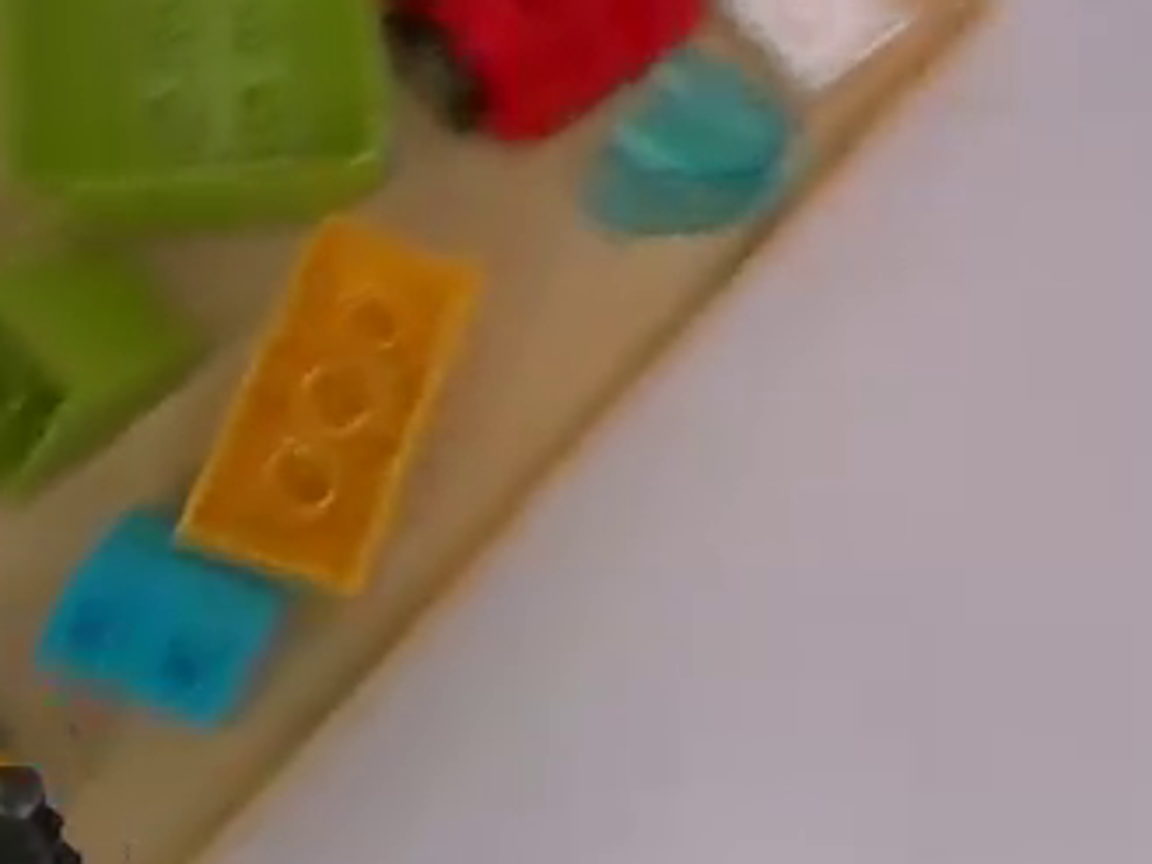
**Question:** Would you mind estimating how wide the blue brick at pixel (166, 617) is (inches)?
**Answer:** roughly 1.4 in

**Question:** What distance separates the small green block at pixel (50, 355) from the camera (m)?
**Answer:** roughly 0.231 m

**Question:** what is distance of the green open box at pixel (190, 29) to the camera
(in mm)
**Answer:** roughly 252 mm

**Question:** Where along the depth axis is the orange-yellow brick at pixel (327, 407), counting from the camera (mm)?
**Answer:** roughly 248 mm

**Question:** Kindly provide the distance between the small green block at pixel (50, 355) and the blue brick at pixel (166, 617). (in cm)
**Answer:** roughly 4.9 cm

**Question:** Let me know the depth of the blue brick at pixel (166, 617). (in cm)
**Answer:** roughly 22.8 cm

